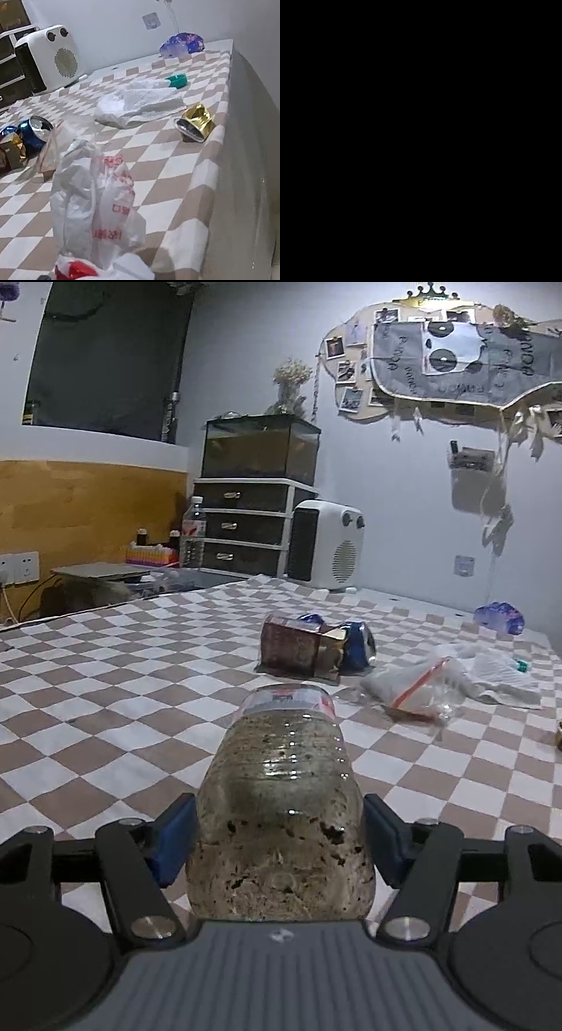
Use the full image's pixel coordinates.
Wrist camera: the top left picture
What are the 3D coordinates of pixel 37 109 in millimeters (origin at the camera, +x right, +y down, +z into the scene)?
(-297, -96, 882)

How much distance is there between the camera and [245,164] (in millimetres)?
501

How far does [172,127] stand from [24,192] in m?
0.211

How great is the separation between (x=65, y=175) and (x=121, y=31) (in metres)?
1.120

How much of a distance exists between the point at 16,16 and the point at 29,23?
3.27 inches

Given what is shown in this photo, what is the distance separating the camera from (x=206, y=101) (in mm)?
453

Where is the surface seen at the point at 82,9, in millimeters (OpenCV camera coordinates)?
(-215, -541, 1179)

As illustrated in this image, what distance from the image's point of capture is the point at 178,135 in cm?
38.1

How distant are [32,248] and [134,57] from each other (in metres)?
1.054

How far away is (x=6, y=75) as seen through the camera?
3.751 feet

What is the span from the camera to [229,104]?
42.4cm

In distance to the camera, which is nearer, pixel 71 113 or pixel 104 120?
pixel 104 120

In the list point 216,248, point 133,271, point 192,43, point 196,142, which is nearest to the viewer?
point 133,271

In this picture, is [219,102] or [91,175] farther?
[219,102]

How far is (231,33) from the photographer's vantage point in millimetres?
1048

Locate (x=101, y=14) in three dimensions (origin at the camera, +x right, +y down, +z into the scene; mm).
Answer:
(-137, -508, 1166)

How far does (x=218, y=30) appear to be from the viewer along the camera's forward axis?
1059mm

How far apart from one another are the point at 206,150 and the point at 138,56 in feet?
3.170

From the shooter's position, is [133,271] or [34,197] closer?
[133,271]

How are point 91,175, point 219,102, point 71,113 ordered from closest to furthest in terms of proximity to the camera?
point 91,175 < point 219,102 < point 71,113

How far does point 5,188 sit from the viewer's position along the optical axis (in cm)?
40.6

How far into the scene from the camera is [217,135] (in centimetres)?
32.6

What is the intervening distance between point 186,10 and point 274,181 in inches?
30.18
